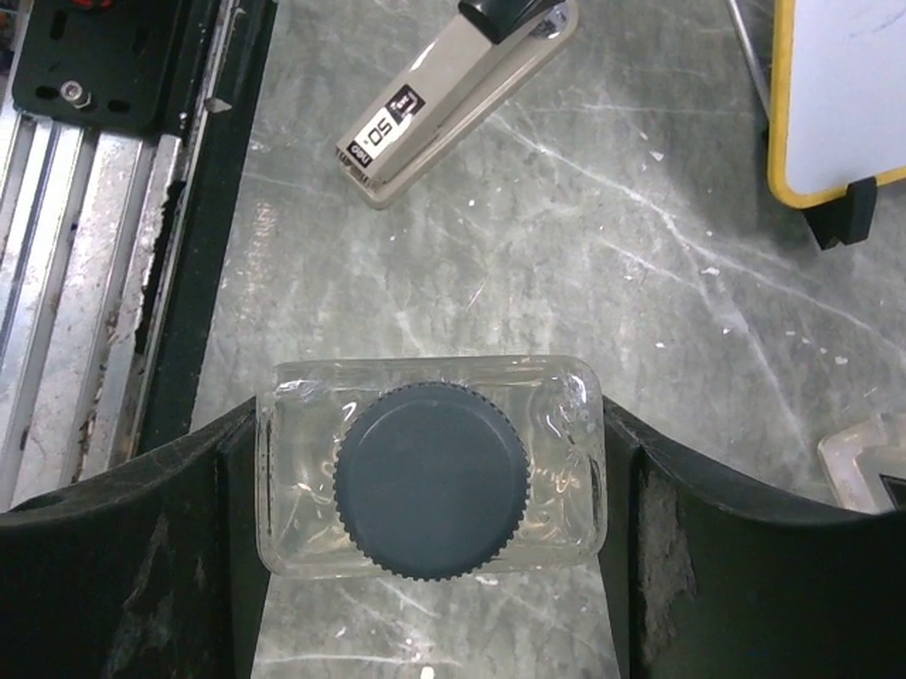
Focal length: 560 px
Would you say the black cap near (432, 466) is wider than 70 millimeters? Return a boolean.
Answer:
False
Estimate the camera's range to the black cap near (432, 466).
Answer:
94 millimeters.
